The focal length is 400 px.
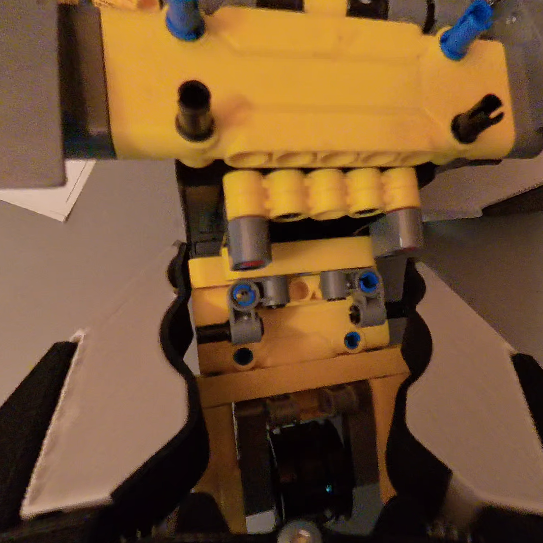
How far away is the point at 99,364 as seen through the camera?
0.288 feet

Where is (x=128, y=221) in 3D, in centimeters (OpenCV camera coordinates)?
(-6.2, -2.1, 18.5)

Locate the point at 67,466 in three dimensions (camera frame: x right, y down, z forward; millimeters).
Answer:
(-33, 33, 67)

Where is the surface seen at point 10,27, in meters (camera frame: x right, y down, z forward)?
(-0.038, -0.036, 0.066)

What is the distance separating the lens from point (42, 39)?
0.066 m

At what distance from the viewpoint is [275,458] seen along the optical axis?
0.101 meters

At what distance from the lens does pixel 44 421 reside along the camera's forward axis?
75 mm

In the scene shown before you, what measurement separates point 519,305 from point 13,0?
0.219m

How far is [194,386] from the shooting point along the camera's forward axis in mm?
81

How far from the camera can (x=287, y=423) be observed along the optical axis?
0.103 meters

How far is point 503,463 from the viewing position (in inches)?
2.39

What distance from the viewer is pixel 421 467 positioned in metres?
0.065

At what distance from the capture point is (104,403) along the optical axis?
7.8cm
